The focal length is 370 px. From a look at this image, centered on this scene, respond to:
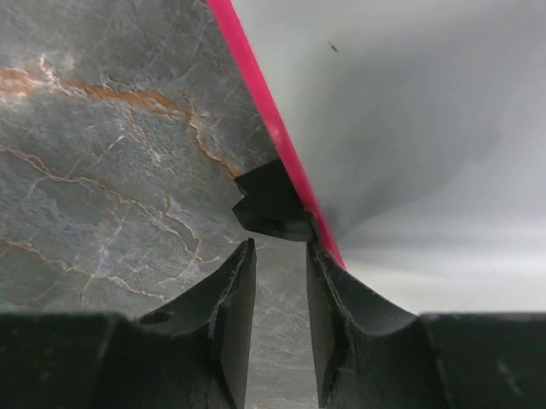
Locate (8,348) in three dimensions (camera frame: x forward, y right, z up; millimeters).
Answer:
(34, -24, -13)

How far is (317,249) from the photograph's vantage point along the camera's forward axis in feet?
0.41

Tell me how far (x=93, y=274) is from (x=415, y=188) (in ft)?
0.46

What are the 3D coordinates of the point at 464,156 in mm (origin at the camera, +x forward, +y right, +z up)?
(145, 77, 19)

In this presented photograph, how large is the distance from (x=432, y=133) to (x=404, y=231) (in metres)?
0.05

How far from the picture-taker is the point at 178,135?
12.9cm

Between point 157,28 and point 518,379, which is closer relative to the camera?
point 518,379

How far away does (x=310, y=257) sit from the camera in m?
0.12

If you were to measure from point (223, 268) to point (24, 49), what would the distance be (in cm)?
8.2

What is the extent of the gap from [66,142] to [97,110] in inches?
0.60

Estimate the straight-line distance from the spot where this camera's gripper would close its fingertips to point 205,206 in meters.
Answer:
0.04

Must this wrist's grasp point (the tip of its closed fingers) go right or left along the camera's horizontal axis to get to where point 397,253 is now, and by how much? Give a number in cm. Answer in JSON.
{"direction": "right", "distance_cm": 5.7}

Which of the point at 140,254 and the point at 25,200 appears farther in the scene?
the point at 140,254

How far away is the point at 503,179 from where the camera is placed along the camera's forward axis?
0.15 metres

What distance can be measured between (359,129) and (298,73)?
32mm

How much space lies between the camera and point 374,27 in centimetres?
11.7

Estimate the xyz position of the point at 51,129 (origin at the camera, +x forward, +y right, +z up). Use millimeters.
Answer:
(117, -69, 23)

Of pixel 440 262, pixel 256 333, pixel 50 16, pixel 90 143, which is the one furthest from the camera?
pixel 256 333

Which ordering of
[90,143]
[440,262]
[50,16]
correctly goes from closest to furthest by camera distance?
[50,16], [90,143], [440,262]

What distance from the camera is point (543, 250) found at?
17.4cm

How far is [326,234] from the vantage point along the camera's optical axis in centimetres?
15.2

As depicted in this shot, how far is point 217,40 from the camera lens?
4.50 inches

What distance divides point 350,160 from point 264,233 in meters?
0.04

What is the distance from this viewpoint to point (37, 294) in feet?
0.50

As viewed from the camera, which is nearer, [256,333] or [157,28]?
[157,28]

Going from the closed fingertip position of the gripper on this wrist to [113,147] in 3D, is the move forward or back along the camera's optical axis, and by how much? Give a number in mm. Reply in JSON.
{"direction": "back", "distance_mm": 24}

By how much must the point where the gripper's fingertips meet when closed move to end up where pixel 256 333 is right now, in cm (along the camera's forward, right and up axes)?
(6.0, -1.3, -5.6)
